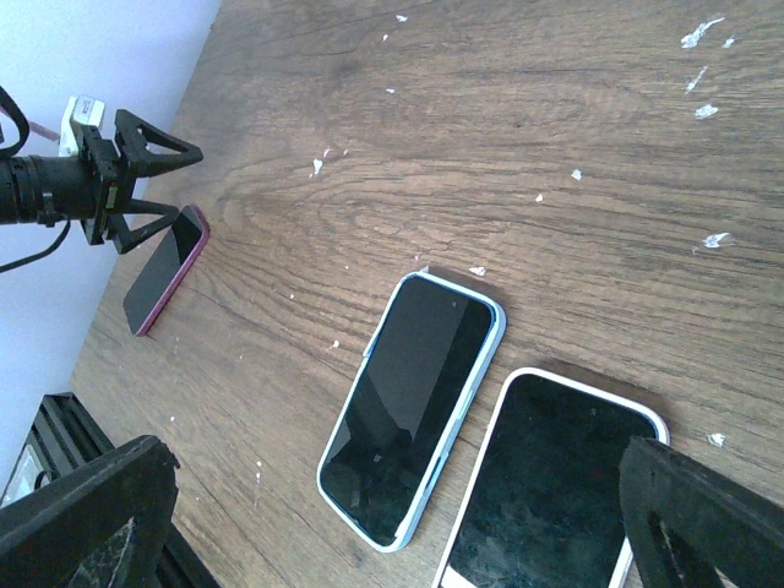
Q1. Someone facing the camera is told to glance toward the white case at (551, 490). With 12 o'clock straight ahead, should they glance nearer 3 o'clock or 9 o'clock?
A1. 9 o'clock

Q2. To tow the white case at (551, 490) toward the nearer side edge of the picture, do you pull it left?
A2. no

